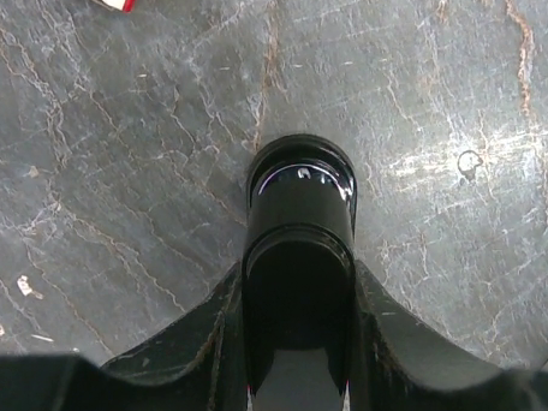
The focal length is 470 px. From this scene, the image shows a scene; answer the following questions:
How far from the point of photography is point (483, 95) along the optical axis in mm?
144

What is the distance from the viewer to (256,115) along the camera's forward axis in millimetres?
152

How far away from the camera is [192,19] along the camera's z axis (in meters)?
0.14

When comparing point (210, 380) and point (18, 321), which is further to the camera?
point (18, 321)

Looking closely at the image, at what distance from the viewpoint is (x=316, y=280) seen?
11.1 centimetres

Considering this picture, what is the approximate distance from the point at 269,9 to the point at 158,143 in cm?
5.6

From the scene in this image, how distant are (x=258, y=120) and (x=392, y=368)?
0.10 metres

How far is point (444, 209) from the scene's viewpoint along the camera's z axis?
15.9 centimetres

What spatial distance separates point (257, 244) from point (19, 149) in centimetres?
9.7

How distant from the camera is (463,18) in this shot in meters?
0.14

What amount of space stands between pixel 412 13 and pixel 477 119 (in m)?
0.04

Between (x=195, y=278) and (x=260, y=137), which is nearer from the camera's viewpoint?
(x=260, y=137)

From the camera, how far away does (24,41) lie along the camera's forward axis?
0.15 meters

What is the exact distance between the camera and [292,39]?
0.14 meters

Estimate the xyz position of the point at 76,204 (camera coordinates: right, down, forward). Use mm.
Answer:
(-68, 0, 167)

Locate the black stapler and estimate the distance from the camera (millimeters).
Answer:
(301, 232), 111 millimeters

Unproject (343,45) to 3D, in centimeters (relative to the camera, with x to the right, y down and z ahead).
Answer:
(2.1, -4.9, 14.2)
